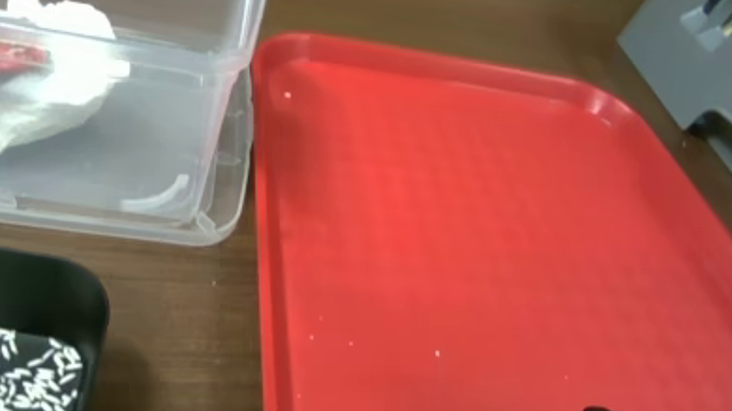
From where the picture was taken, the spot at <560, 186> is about 41.8 centimeters away.
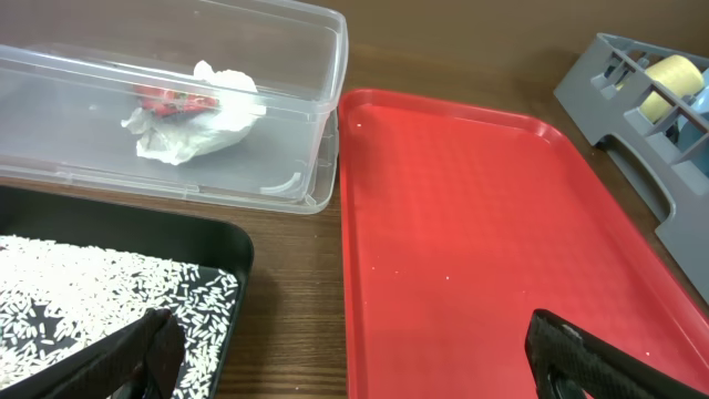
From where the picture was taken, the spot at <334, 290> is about 25.3 centimeters away.
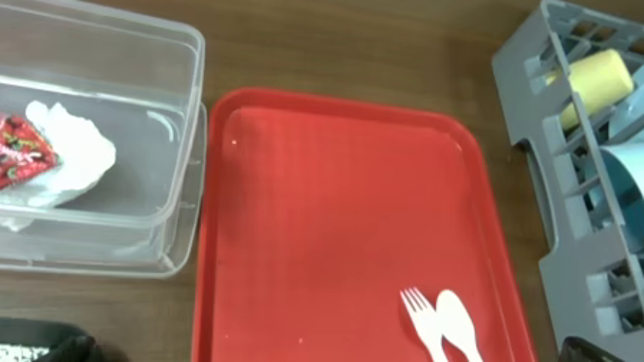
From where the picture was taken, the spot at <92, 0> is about 52.1 centimeters away.
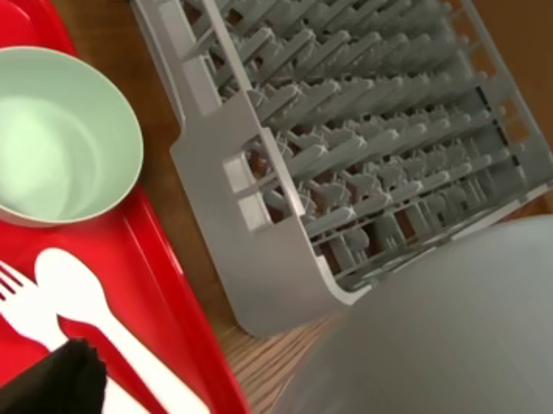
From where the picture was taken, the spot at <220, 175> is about 38.0 centimeters away.
